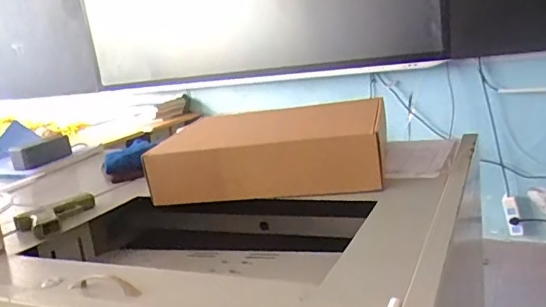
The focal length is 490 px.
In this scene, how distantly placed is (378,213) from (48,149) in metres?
0.755

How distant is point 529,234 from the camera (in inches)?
73.88

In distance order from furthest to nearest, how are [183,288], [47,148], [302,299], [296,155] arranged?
[47,148] → [296,155] → [183,288] → [302,299]

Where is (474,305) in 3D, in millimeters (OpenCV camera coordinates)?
(698, 528, 1693)

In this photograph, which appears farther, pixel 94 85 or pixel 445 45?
pixel 94 85

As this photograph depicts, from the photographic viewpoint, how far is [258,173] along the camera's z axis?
2.218 ft

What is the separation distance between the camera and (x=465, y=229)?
73.94 inches

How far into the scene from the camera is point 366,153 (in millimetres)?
632

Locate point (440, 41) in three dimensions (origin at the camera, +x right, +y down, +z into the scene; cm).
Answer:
(55.2, -37.0, 160.7)

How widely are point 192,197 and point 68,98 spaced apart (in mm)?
2122

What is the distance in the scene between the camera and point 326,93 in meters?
2.144

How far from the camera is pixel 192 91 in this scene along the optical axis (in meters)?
2.318

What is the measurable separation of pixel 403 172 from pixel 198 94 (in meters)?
1.761

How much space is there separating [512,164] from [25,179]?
5.405 feet

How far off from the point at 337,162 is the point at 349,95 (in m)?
1.505

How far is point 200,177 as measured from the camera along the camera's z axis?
2.304ft

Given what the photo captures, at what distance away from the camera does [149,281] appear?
1.557ft

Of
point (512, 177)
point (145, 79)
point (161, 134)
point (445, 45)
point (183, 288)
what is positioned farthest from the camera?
point (145, 79)

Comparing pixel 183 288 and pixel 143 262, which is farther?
pixel 143 262

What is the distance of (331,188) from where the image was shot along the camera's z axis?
0.666 m

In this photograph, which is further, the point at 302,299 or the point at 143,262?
the point at 143,262

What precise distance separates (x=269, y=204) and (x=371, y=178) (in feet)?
0.539

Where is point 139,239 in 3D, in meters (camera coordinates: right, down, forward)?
(-0.255, 0.164, 0.932)
